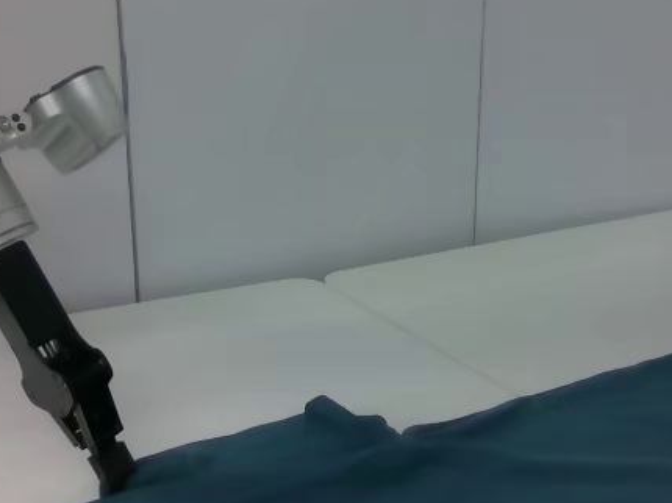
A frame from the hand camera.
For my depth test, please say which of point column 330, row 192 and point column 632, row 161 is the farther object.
Point column 632, row 161.

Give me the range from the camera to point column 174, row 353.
77.0 cm.

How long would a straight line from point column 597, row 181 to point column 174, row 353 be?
58.3 cm.

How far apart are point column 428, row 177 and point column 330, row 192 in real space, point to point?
11.7 cm.

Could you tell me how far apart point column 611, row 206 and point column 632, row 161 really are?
5.9 cm.

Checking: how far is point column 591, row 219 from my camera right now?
113.2 cm.

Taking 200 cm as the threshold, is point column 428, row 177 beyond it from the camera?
No.

